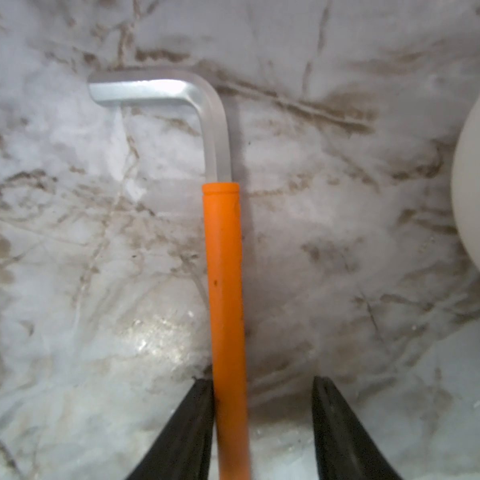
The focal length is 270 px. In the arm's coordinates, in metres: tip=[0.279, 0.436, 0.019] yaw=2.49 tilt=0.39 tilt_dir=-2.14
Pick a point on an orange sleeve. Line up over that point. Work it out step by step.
Orange sleeve: at (224, 270)
Spot straight below the gripper: (266, 390)
Offset right in the picture: about -0.013 m
Offset up in the picture: about 0.042 m
Picture right, in the arm's axes = (cos(yaw), sin(yaw)) = (cos(2.49), sin(2.49)) = (-0.795, 0.606)
Picture up, in the arm's axes = (-sin(yaw), cos(yaw)) = (-0.606, -0.795)
Move = offset right * picture right + offset up * picture up = -0.013 * (-0.795, 0.606) + 0.042 * (-0.606, -0.795) = (-0.015, -0.041) m
New position = tip + move = (0.279, 0.436) + (-0.015, -0.041) = (0.264, 0.395) m
Distance to move = sqrt((-0.015)^2 + (-0.041)^2) = 0.044 m
Lined up to begin with (within 0.02 m)? 0.044 >= 0.02, so no
